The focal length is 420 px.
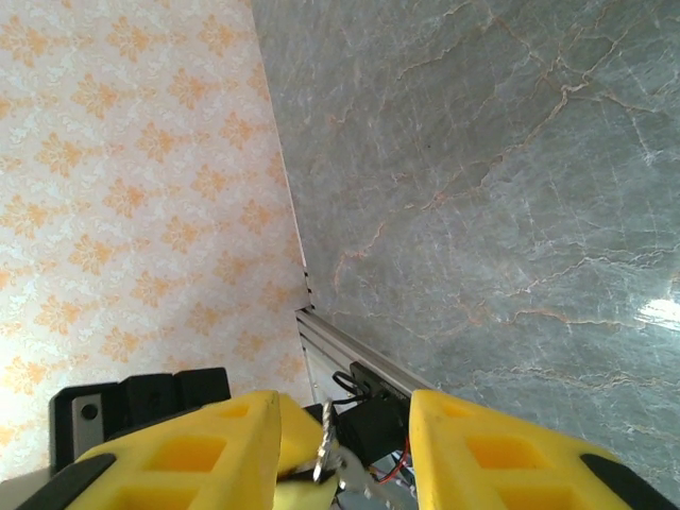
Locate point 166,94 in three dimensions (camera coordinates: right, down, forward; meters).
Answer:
(-0.264, -0.233, 0.611)

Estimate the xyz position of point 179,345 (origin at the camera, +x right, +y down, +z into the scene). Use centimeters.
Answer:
(-26.5, 15.1, 66.4)

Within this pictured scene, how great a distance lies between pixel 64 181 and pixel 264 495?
0.63 meters

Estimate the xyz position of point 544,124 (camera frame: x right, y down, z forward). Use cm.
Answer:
(11.1, -7.0, 22.9)

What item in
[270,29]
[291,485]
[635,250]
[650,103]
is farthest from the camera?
[270,29]

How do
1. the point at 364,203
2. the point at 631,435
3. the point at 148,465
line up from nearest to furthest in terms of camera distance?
the point at 148,465 < the point at 631,435 < the point at 364,203

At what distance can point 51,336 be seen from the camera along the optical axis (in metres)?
0.58

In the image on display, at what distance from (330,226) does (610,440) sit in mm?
355

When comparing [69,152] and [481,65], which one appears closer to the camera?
[481,65]

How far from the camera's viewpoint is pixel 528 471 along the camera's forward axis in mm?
58

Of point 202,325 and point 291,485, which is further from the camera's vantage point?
point 202,325

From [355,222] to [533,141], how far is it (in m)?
0.24

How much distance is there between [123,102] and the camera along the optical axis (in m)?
0.59

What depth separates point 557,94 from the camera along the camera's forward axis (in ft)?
0.71

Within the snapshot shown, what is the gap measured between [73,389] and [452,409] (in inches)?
5.97

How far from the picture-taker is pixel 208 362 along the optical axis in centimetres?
68.9

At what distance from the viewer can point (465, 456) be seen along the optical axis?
62 mm

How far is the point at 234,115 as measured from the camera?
0.66m

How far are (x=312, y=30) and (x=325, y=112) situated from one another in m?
0.08

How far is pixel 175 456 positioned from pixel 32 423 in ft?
2.28

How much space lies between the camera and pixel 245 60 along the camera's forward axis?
65.5cm

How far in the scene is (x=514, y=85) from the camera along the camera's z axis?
23.8 cm

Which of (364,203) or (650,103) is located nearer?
(650,103)
